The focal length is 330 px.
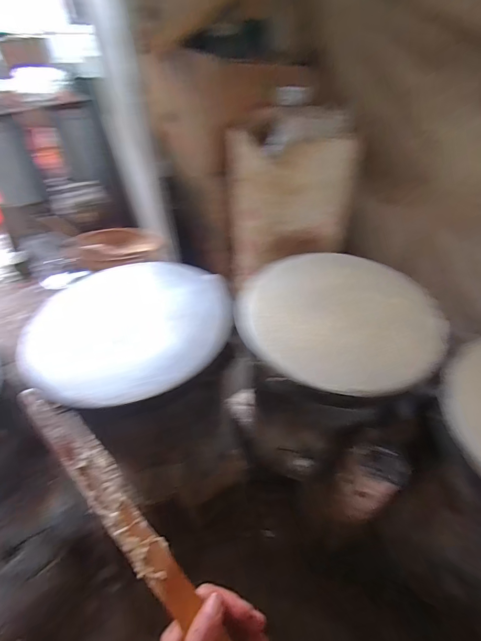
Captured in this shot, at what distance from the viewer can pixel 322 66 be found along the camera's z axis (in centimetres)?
92.2

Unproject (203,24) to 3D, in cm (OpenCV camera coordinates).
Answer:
(-10.8, -85.0, 94.5)

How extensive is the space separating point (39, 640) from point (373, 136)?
172.6 cm

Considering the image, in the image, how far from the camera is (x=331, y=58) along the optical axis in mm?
884

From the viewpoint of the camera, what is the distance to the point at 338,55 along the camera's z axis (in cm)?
86.3

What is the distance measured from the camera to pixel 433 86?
2.411 feet

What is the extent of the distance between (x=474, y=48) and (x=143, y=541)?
97.9 cm

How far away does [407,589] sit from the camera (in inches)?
29.44

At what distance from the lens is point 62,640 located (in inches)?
39.41

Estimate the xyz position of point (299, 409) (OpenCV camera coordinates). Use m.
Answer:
(0.120, 0.181, 0.666)

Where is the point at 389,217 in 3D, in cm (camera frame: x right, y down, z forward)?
(43.2, -30.0, 95.2)

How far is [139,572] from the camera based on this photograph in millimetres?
296

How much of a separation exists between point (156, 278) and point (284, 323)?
31.5 cm

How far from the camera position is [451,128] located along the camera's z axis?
2.466 ft

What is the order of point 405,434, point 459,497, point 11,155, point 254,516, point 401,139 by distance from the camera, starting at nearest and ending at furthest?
point 459,497
point 405,434
point 401,139
point 254,516
point 11,155

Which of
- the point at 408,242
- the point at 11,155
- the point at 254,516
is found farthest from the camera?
the point at 11,155

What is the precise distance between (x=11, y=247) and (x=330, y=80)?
87.13 inches

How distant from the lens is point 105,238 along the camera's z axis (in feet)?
4.63

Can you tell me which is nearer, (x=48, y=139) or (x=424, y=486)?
(x=424, y=486)

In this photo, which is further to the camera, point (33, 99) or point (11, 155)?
point (11, 155)

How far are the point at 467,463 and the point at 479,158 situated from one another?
2.148 feet

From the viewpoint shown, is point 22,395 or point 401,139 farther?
point 401,139

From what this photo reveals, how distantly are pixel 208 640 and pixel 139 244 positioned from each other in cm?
147.6
